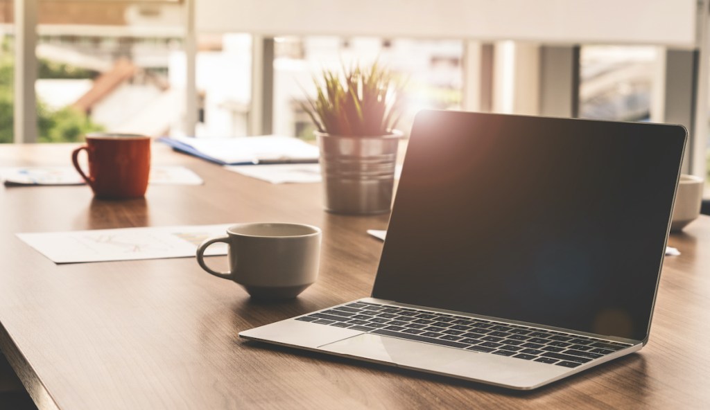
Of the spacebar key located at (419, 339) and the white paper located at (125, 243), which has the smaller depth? The spacebar key
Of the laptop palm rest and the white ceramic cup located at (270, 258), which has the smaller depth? The laptop palm rest
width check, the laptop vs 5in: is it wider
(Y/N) Y
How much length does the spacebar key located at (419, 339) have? 3in
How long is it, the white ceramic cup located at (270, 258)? 4in
